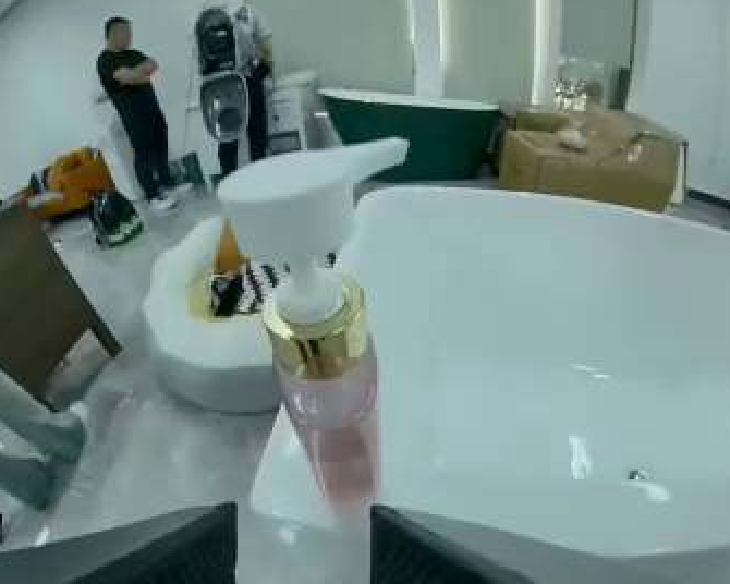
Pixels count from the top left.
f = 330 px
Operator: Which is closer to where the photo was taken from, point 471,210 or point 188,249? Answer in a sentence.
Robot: That would be point 471,210.
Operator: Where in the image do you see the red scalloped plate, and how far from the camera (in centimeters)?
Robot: I don't see a red scalloped plate.
